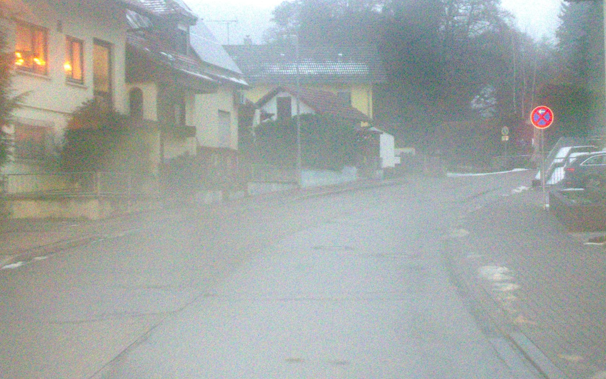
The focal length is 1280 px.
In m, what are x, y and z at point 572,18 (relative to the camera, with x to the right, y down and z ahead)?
(7.04, -4.43, 33.52)

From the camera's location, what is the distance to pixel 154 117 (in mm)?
39567

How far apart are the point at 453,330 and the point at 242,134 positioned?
39.3 metres

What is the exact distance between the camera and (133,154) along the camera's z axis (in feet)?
109

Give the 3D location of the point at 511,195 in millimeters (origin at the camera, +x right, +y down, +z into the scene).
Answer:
(5531, 165, 33970)

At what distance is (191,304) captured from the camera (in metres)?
14.2

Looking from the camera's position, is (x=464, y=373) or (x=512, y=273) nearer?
(x=464, y=373)

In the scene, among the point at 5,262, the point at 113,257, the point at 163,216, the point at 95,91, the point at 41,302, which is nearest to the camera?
the point at 41,302

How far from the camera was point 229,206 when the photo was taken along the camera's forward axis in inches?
1612

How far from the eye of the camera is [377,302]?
1465cm

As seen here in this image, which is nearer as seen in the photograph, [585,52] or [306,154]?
[585,52]

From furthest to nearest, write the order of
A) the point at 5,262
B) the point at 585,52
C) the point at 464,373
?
the point at 585,52
the point at 5,262
the point at 464,373

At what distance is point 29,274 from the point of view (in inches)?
702

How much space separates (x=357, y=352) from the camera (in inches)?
426

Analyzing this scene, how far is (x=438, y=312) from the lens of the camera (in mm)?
13620

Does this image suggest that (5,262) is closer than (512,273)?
No

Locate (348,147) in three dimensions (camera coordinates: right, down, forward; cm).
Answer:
(204, -185, 5715)

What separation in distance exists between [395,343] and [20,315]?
3.78m

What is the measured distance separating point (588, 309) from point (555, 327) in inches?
44.0

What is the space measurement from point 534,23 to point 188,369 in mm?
25647

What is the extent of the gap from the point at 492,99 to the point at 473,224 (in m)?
5.93

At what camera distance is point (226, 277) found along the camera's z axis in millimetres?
17310

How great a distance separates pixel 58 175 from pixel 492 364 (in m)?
25.3
